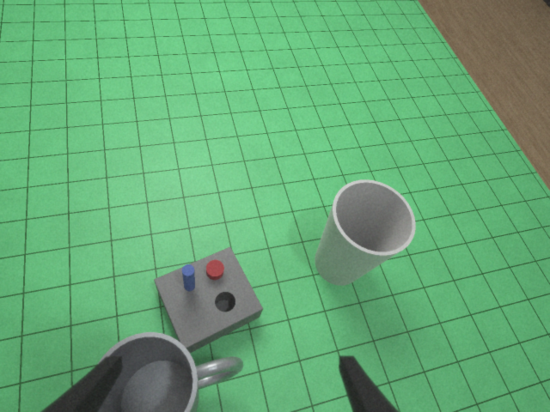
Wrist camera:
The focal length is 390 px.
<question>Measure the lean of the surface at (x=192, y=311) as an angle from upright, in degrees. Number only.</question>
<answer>90</answer>
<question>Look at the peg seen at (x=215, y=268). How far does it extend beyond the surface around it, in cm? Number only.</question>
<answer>1.0</answer>
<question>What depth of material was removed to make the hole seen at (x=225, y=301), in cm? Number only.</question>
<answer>2.7</answer>
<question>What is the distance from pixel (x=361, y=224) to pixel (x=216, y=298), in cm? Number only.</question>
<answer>16.5</answer>
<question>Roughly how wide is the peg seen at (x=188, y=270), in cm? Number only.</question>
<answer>1.0</answer>
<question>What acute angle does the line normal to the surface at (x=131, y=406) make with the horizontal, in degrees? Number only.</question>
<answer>90</answer>
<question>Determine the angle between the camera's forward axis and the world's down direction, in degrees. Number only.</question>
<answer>32</answer>
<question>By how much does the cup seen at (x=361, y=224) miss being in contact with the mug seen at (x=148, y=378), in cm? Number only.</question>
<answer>12.3</answer>
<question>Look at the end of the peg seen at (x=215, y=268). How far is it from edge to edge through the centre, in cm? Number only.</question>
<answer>1.7</answer>
